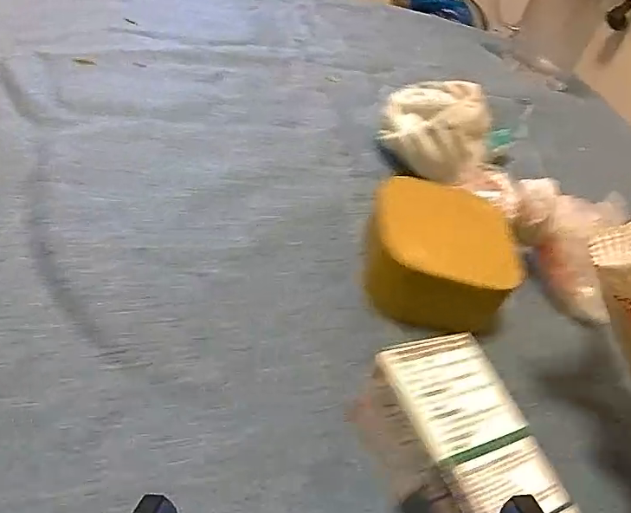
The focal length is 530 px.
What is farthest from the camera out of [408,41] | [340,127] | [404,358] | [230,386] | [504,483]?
[408,41]

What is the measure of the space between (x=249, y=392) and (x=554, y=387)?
131 mm

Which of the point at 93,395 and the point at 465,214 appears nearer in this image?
the point at 93,395

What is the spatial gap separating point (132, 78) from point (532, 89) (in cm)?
38.2

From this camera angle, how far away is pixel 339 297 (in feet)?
0.701

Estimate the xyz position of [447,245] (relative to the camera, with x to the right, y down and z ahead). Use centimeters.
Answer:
(5.2, -0.5, 20.8)

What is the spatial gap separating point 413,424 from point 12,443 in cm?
12.2

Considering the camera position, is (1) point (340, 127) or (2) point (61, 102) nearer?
(2) point (61, 102)

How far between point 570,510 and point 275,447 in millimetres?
93

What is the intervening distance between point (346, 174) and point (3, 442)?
20.6cm

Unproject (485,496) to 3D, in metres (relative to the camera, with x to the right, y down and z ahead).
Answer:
(0.045, 0.062, 0.125)

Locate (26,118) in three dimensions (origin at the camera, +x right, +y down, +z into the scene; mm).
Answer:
(-158, -83, 258)

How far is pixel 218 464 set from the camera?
5.93 inches

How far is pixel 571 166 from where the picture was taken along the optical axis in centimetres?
38.4

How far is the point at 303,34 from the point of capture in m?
0.422

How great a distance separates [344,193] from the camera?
0.266 m

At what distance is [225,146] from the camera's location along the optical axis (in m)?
0.273

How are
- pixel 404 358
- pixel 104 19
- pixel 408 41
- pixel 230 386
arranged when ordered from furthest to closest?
pixel 408 41, pixel 104 19, pixel 230 386, pixel 404 358

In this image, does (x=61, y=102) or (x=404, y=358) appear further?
(x=61, y=102)

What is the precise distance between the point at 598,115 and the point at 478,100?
0.333m

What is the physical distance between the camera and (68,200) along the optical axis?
21.8cm

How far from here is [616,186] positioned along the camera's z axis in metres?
0.389

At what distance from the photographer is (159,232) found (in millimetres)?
216
